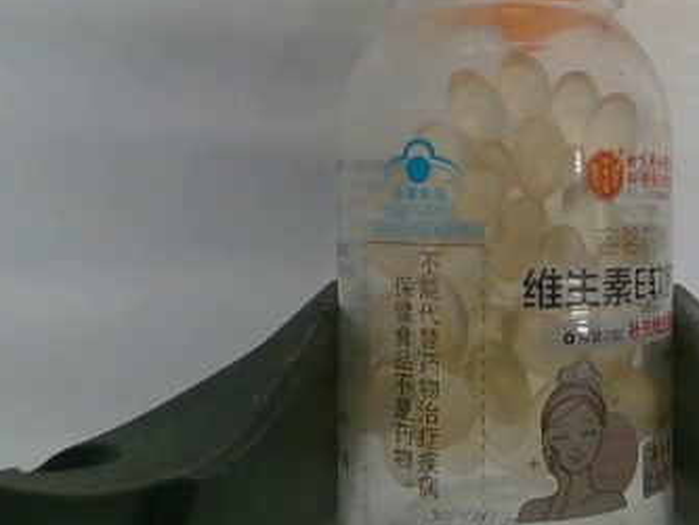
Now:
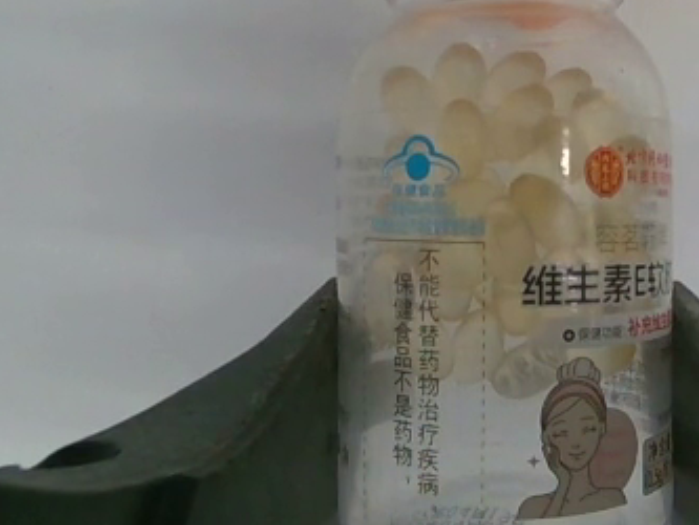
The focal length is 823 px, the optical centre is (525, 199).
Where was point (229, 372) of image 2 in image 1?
on the gripper
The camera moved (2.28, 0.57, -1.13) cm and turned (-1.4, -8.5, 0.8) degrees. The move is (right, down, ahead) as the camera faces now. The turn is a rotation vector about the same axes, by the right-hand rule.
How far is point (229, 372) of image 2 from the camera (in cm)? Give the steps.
Match in image 1: it moves with the camera, so can't triangulate
Estimated depth ≈ 10.3 cm
